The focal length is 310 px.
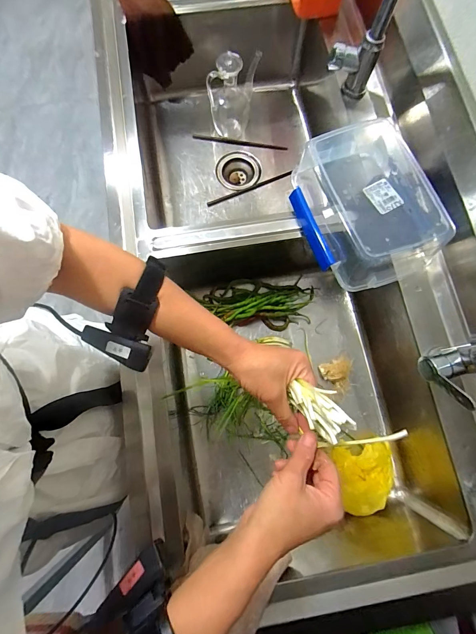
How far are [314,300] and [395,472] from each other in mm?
370

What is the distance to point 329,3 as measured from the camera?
61.9 cm

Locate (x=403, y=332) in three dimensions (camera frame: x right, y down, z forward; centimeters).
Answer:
(33.7, 3.2, 63.7)

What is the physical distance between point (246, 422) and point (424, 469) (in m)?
0.33

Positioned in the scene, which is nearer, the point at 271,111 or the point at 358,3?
the point at 358,3

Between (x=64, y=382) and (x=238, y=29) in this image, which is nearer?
(x=64, y=382)

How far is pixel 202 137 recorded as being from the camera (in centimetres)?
79.0

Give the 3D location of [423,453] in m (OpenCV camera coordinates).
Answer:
(0.333, 0.247, 0.564)

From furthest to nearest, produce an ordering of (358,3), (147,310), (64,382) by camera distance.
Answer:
(358,3), (64,382), (147,310)

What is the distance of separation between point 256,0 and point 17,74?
1436mm

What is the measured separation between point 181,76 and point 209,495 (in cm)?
112.0

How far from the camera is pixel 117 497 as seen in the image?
46.5cm

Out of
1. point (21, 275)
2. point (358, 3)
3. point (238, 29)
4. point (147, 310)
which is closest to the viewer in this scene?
point (21, 275)

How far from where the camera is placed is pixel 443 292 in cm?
50.9

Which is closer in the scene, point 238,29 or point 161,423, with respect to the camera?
point 161,423

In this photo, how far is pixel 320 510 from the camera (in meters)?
0.27

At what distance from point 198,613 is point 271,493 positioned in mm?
101

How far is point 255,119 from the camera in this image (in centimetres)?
81.0

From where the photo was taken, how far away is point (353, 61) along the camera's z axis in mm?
547

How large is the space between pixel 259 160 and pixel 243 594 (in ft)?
2.63

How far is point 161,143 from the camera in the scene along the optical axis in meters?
0.79

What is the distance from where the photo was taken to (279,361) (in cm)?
31.9

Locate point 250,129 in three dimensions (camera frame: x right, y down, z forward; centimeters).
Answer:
(3.1, -48.0, 80.2)
